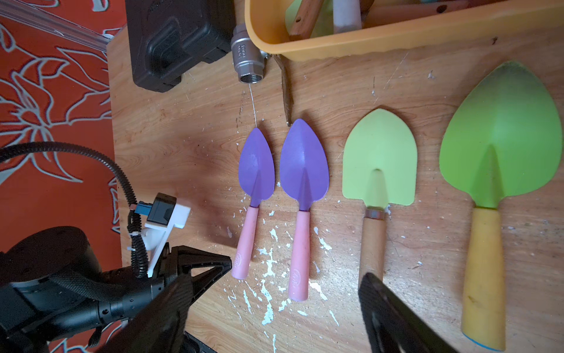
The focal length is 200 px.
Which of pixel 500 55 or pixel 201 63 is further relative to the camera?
pixel 201 63

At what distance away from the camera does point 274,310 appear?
0.310 m

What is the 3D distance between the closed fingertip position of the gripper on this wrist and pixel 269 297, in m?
0.258

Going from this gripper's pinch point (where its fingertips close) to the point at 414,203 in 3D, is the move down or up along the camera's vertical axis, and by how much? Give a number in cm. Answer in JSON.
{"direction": "up", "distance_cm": 2.0}

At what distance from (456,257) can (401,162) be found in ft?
0.320

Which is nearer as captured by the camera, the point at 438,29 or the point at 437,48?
the point at 438,29

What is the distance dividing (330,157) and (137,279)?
0.924ft

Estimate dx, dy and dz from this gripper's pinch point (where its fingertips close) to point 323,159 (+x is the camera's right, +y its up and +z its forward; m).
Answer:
(0.059, 0.066, 0.152)

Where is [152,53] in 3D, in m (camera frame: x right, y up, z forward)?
(-0.223, 0.201, 0.357)

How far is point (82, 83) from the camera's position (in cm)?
59.0

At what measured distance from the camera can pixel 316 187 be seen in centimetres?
26.0

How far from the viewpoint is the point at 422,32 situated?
14.6 cm

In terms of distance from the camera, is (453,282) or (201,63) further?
(201,63)

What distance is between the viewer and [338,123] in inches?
9.63

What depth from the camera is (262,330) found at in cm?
32.5

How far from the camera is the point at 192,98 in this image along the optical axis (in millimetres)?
394

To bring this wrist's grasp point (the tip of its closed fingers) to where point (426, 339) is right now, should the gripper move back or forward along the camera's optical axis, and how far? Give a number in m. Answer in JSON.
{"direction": "back", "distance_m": 0.036}

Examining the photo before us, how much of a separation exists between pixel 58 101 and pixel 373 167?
805 mm

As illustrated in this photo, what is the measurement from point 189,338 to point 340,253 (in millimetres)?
419

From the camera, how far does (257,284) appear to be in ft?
1.075

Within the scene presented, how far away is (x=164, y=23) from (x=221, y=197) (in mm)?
284

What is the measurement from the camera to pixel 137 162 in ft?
1.747

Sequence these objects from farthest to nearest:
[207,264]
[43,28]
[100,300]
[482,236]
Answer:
[43,28] > [207,264] > [100,300] > [482,236]

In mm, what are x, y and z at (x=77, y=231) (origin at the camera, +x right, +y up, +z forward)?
(-232, -65, 231)

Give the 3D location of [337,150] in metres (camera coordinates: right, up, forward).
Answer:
(0.077, 0.026, 0.247)

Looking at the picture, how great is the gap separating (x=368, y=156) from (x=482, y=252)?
0.396ft

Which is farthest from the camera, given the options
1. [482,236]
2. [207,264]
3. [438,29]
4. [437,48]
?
[207,264]
